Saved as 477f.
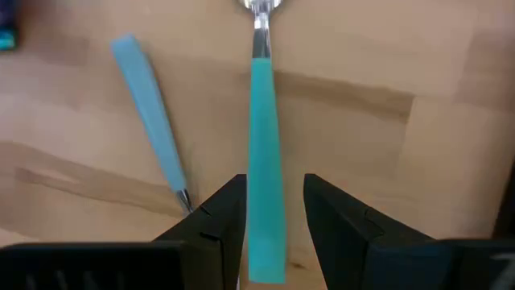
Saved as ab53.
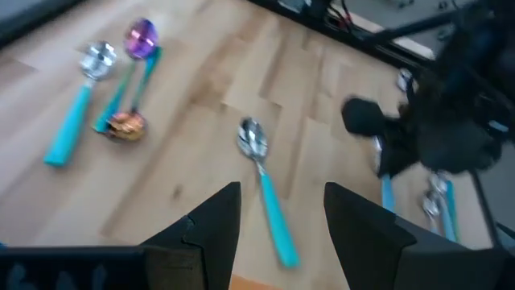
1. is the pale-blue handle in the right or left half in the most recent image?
Left.
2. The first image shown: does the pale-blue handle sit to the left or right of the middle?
Left.
